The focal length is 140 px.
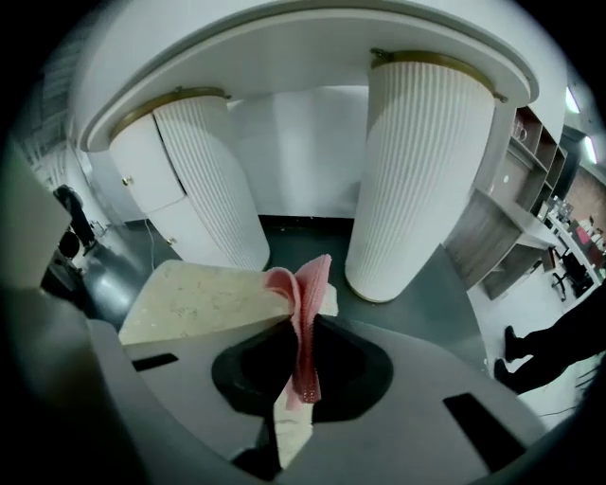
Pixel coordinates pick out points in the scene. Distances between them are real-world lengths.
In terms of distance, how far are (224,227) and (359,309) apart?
0.58 m

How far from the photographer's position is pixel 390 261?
1.234 feet

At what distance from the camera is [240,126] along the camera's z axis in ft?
1.71

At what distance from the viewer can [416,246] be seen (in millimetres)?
312

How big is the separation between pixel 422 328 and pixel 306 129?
0.94 metres

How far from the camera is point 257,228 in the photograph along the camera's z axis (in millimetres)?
601

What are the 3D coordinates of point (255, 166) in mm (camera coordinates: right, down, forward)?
(-262, -402, 665)

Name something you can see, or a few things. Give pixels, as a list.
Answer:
- pink ribbed cloth [306, 304]

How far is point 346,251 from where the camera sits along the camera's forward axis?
740 mm

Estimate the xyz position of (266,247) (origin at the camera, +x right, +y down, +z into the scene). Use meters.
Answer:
(-0.200, 0.022, 0.712)

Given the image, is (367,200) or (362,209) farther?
(362,209)

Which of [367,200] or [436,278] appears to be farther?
[436,278]

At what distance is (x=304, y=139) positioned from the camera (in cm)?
54.7

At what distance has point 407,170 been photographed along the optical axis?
213mm

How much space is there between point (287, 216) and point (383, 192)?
0.65 m

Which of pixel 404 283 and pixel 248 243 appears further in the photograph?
pixel 248 243

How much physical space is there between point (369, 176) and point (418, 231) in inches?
6.90

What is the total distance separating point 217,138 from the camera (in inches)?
11.63
